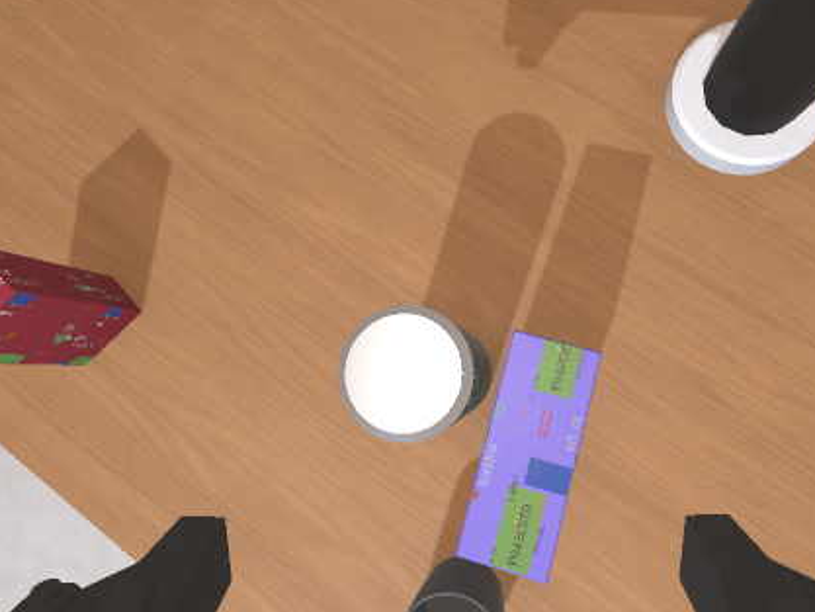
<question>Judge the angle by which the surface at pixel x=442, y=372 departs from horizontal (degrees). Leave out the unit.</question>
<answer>0</answer>
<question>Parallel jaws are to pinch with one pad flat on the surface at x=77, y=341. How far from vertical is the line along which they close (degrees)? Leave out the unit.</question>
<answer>90</answer>
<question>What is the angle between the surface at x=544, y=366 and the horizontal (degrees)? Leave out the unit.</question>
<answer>0</answer>
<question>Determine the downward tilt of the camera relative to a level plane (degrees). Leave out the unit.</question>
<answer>77</answer>
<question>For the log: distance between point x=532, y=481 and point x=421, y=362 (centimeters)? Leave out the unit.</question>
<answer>6.2</answer>
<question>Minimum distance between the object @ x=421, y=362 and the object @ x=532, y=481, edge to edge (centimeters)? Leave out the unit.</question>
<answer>0.9</answer>
